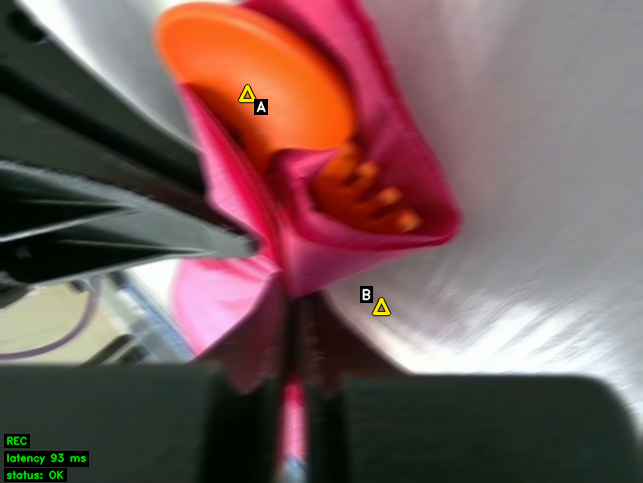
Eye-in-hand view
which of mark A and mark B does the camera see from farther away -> Mark B
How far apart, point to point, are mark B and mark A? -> 8 centimetres
